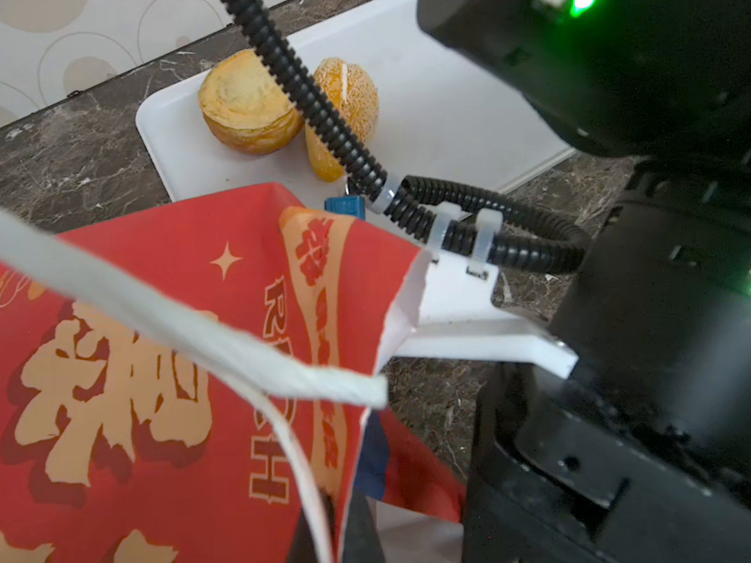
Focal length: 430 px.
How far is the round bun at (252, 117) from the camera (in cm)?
36.7
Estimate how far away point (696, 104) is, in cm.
8.0
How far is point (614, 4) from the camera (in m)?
0.07
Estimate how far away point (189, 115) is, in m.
0.41
